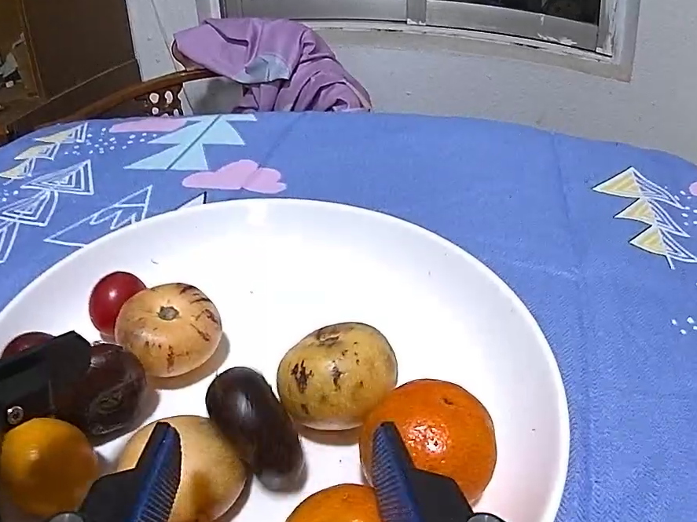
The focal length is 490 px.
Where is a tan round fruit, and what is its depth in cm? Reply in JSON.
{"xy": [172, 326], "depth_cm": 19.9}
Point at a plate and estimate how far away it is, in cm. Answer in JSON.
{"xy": [285, 267], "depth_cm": 26.4}
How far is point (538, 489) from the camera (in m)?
0.13
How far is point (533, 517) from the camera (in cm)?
12.6
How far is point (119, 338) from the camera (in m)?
0.20
